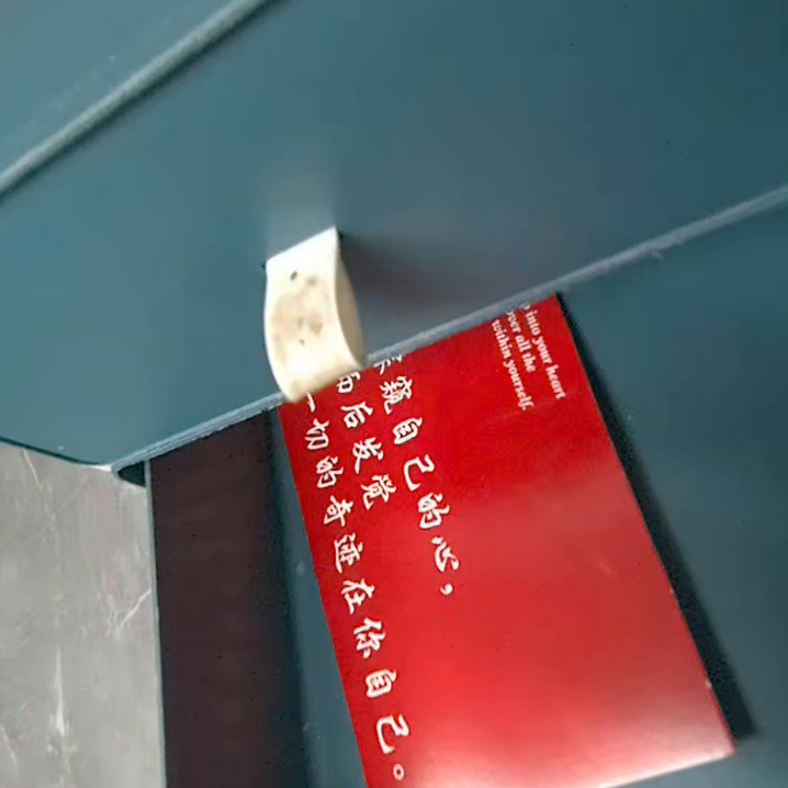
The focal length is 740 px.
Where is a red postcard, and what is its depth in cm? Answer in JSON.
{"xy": [508, 606], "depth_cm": 20.0}
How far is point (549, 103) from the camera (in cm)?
10.3
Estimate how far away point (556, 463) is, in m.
0.20
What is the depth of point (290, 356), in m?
0.11
